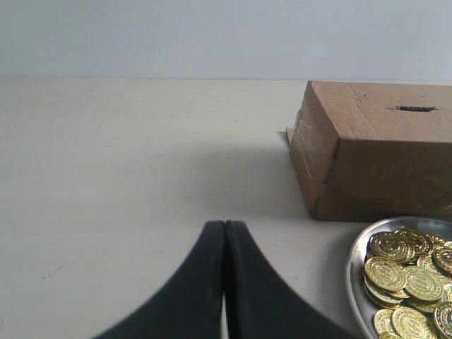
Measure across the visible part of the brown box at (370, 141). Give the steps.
Physical span ≈ 16.2 cm
Endpoints: (370, 83), (370, 220)
Span in the image = 220 - 83 = 137 px
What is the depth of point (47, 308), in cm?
28.0
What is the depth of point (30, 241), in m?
0.33
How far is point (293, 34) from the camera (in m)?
0.65
